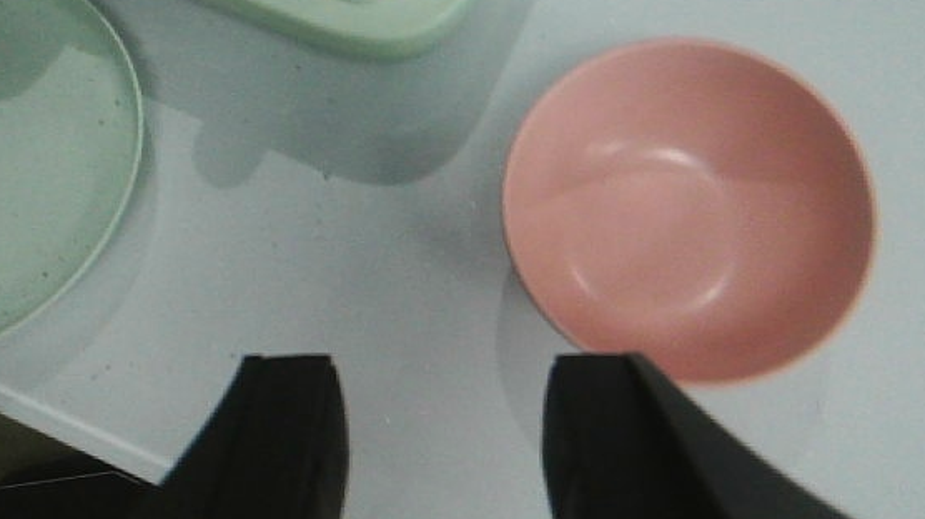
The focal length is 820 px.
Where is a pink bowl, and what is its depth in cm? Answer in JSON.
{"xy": [687, 205], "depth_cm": 34.3}
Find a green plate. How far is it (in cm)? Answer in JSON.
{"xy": [19, 85], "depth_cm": 37.0}
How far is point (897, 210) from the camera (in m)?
0.362
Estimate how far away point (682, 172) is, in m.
0.345
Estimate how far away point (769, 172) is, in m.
0.324
